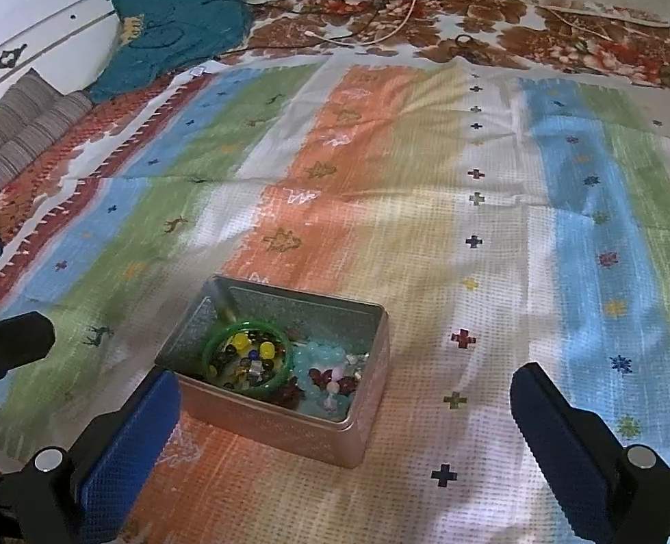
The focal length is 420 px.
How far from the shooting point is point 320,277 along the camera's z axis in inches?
15.43

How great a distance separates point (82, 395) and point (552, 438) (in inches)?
14.63

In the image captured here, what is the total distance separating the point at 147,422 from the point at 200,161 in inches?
20.71

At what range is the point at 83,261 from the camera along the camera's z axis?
0.449 meters

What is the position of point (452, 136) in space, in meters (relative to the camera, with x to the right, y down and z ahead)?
(0.155, -0.180, 0.523)

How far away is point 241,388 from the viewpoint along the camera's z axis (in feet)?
1.049

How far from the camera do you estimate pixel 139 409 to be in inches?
3.54

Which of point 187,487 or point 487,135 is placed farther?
point 487,135

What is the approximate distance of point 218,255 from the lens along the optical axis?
1.390ft

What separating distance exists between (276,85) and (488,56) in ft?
1.389

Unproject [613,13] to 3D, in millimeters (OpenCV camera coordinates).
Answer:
(685, -638, 722)

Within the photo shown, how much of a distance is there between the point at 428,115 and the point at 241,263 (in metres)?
0.351

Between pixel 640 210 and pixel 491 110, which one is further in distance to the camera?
pixel 491 110

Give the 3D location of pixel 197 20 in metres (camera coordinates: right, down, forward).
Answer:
(-0.362, -0.643, 0.902)

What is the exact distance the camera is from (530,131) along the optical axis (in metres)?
0.517

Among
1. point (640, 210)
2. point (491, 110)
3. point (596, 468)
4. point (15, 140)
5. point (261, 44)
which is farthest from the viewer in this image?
point (261, 44)

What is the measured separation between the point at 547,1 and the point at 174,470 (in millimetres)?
1155

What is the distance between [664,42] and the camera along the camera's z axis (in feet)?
2.122

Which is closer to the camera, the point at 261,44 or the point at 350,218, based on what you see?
the point at 350,218

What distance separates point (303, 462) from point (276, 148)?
0.419 metres

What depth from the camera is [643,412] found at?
0.247 m

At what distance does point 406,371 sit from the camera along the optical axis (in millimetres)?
314

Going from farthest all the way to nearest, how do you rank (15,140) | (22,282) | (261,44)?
(261,44), (15,140), (22,282)
